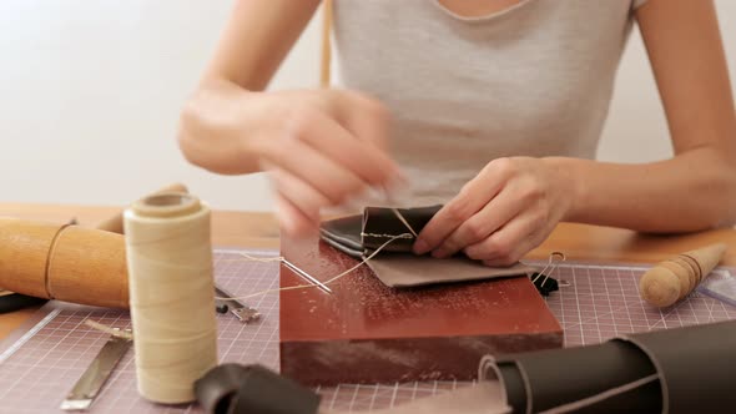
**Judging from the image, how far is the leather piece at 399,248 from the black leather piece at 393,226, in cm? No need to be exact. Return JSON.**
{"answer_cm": 2}

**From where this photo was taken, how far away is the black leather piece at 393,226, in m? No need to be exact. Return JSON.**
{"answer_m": 0.93}

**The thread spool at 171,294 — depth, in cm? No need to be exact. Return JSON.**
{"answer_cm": 76}

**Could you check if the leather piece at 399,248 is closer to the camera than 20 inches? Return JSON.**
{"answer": false}

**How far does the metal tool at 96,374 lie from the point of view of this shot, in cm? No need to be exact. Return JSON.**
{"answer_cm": 82}

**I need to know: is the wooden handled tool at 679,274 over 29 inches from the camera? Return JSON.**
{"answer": true}

